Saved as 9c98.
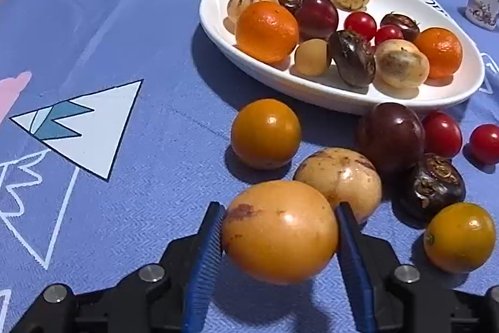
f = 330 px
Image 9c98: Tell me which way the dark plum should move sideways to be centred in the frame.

left

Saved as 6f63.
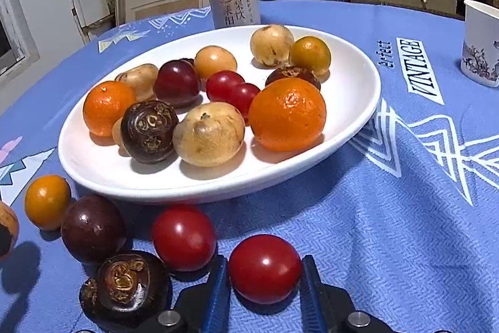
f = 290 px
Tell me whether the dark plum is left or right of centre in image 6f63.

left

